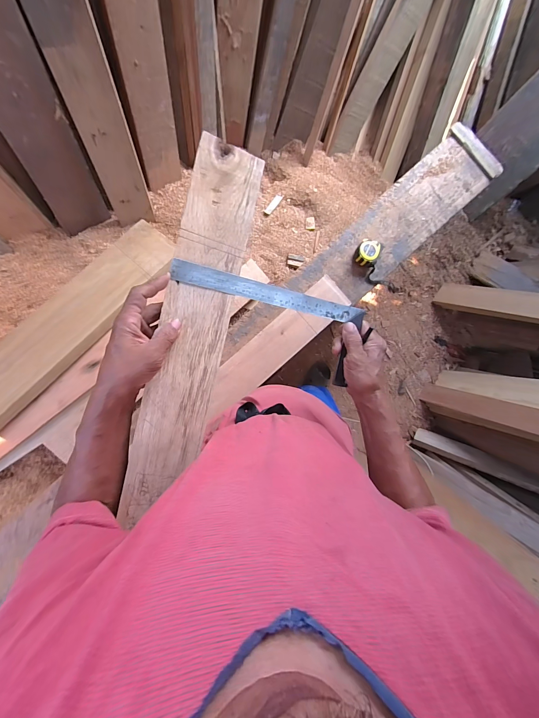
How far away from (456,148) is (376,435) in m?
0.953

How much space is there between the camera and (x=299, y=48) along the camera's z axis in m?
0.862

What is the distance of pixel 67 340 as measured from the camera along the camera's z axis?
790 mm

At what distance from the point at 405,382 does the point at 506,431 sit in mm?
458

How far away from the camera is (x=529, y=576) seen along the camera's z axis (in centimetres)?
67.4

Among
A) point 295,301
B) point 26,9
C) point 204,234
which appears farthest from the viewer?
point 26,9

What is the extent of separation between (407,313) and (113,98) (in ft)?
4.467

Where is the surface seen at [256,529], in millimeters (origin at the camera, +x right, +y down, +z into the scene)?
(-11, 147, 252)

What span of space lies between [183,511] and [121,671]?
0.114 meters

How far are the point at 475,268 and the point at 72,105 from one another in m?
1.658

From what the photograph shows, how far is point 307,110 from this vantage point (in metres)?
1.001

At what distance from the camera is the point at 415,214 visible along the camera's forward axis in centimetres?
85.9

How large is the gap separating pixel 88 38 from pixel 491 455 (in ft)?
5.385

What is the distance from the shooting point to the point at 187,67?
752 millimetres

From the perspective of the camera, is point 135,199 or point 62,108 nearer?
point 62,108

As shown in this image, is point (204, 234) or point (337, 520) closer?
point (337, 520)

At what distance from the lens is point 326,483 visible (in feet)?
1.060

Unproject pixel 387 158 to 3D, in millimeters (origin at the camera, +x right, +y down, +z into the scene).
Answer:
(517, -878, 1275)

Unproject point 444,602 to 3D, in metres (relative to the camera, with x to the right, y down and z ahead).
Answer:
(0.124, 0.172, 0.206)

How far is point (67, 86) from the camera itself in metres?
0.610

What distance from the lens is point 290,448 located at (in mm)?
377

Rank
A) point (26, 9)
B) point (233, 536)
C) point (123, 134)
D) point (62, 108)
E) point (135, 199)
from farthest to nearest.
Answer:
point (135, 199) → point (123, 134) → point (62, 108) → point (26, 9) → point (233, 536)

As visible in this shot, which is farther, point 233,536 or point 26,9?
point 26,9
